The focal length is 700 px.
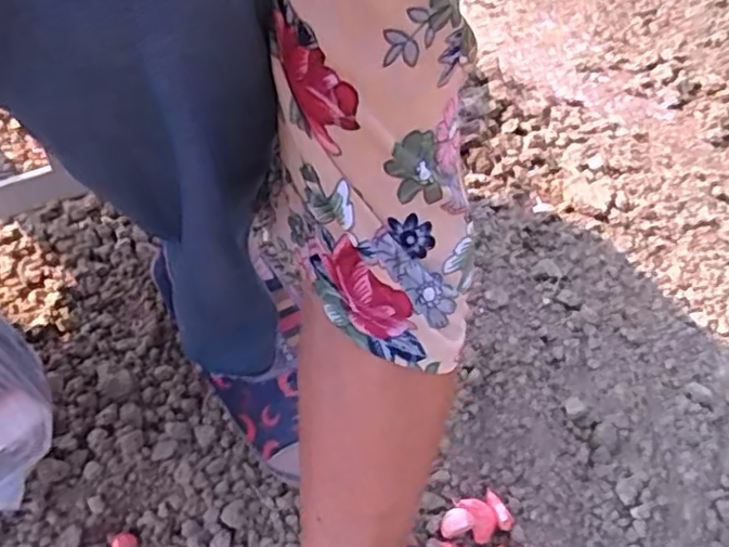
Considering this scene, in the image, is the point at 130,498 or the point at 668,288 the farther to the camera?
the point at 668,288

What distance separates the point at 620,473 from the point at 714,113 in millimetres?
557

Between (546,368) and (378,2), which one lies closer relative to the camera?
(378,2)

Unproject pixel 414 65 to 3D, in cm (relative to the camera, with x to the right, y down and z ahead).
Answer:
(1.5, -6.2, 20.7)

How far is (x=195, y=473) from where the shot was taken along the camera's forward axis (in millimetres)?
457

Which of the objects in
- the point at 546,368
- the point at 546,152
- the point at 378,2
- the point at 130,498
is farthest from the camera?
the point at 546,152

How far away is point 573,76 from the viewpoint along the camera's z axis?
913 millimetres

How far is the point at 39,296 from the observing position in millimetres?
548

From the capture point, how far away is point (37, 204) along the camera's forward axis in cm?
61.5

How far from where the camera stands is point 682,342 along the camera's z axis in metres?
0.548

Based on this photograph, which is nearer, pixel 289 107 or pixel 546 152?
pixel 289 107

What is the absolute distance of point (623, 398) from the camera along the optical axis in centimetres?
51.7

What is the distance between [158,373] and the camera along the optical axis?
51.4 centimetres

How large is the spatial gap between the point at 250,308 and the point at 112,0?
19.1 centimetres

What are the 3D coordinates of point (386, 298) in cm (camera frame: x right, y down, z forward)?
(0.8, 0.9, 26.4)

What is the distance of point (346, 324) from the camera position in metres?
0.277

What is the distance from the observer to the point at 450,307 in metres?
0.276

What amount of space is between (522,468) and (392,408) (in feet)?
0.758

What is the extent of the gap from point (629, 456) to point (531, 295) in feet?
0.492

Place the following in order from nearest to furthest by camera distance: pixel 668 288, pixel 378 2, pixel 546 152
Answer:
pixel 378 2
pixel 668 288
pixel 546 152

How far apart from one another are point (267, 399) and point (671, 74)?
71.7 centimetres

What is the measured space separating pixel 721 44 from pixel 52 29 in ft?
3.059

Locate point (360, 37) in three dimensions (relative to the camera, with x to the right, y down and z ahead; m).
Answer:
(-0.001, -0.066, 0.195)
